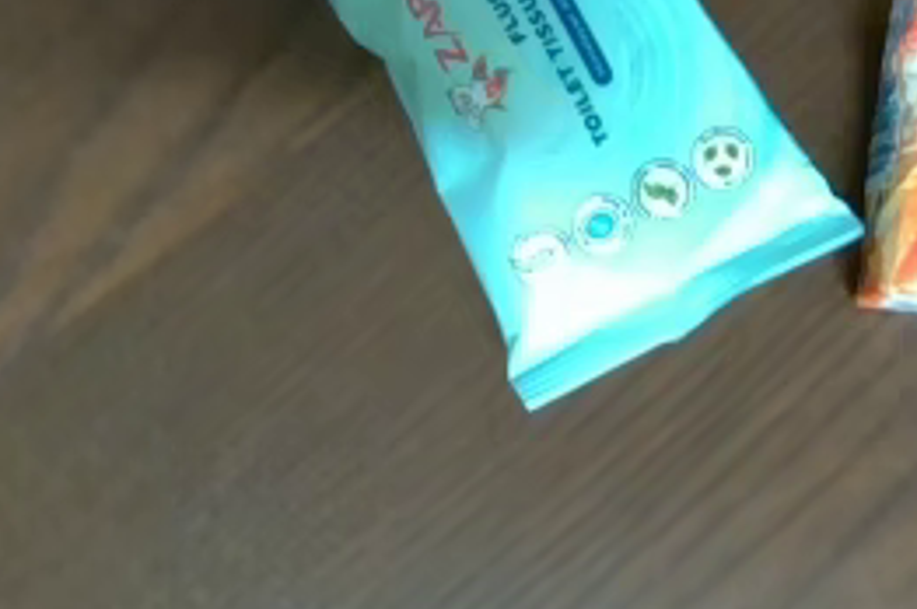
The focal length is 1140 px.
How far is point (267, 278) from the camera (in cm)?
28.5
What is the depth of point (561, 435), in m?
0.277
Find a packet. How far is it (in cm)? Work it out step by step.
Position in the image: (631, 190)
Endpoints: (423, 153), (695, 0)
Size in pixels = √((695 - 423)² + (153 - 0)²) = 312 px
Actual size ≈ 6.9 cm
Distance = focal length · actual size / size in pixels = 1140 · 6.9 / 312 = 25.2 cm
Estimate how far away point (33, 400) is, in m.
0.290
